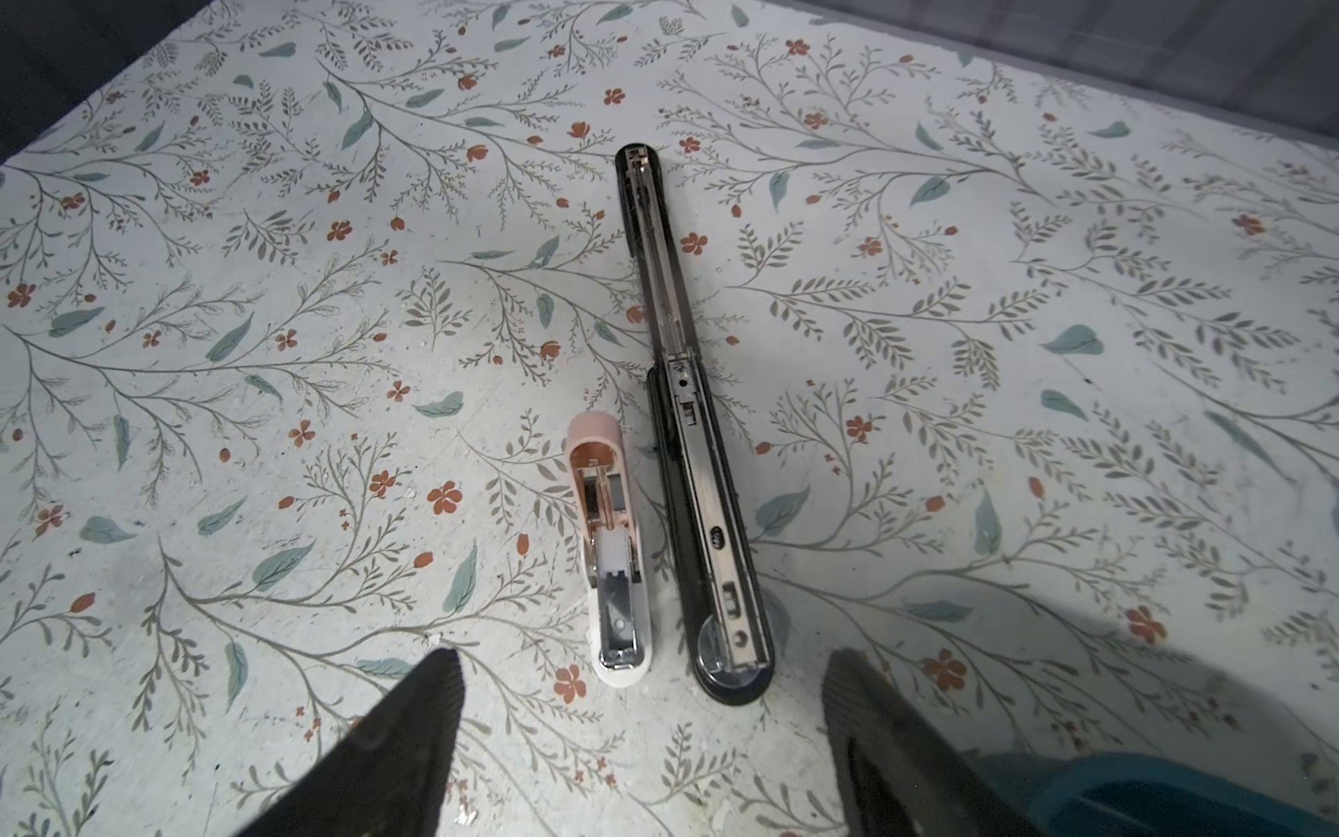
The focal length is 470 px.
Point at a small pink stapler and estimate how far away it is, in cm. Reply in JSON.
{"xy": [597, 463], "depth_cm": 18.5}
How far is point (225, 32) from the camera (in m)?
0.41
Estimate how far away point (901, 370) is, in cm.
25.6
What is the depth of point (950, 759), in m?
0.07
